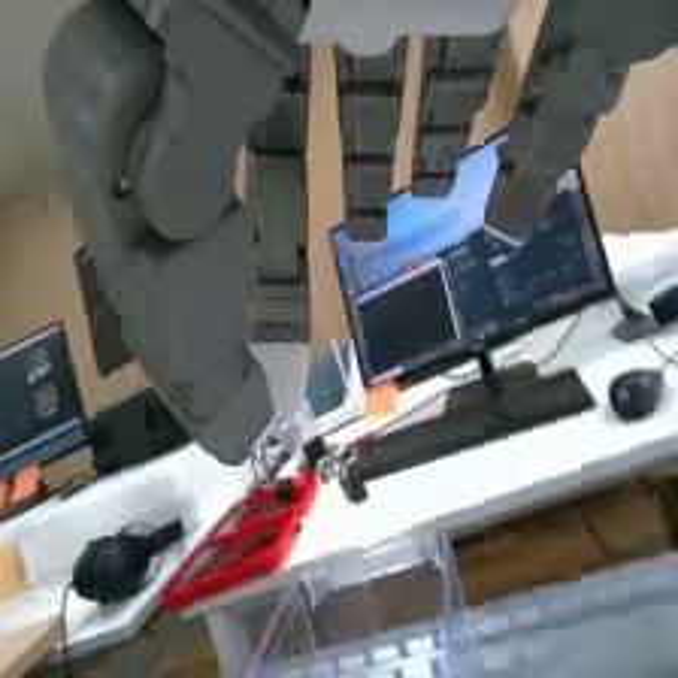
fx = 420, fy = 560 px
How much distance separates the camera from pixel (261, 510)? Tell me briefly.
Somewhere near 32.7 in.

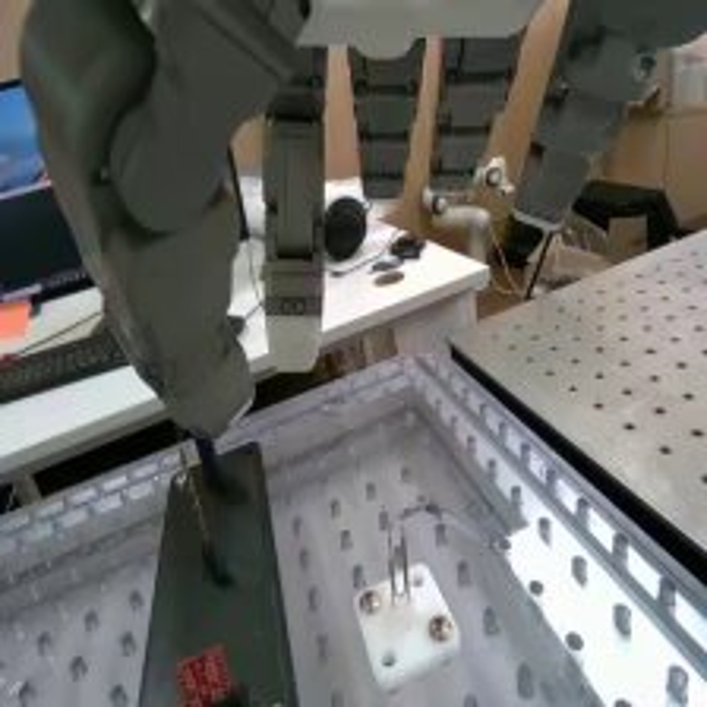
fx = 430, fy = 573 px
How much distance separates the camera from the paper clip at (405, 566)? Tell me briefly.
Somewhere near 8.4 in.

